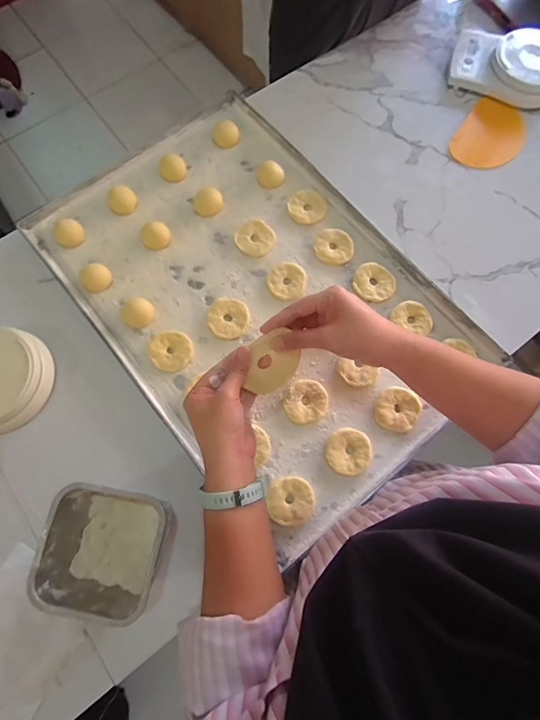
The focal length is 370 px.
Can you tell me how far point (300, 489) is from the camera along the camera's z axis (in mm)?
466

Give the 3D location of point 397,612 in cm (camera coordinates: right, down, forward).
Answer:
(7.0, 13.8, 20.5)

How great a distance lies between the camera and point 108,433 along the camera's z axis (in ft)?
1.649

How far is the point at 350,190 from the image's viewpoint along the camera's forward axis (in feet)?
1.955

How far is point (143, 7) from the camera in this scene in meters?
1.843

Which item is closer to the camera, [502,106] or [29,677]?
[29,677]

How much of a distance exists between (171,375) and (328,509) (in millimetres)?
271

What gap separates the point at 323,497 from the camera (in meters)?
0.471

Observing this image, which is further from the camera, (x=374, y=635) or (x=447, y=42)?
(x=447, y=42)

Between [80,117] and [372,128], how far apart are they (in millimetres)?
1492

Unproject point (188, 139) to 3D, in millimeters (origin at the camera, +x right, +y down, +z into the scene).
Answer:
(-134, -362, 614)

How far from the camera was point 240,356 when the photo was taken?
1.264ft

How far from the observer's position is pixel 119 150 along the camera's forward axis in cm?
156.4

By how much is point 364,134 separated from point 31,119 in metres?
1.650

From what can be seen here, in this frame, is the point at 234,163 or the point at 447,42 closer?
the point at 234,163

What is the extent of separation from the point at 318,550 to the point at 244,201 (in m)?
0.500

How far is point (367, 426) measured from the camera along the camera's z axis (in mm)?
493

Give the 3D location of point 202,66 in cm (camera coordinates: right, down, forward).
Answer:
(-31.0, -134.6, 171.3)

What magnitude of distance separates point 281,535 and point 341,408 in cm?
17.6

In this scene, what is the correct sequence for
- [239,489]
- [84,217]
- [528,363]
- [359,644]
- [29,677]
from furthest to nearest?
[528,363]
[84,217]
[29,677]
[239,489]
[359,644]

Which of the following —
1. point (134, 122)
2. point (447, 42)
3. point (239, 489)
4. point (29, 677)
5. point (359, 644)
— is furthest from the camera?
point (134, 122)

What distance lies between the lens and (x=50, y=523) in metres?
0.377

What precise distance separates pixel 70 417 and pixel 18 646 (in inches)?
9.91
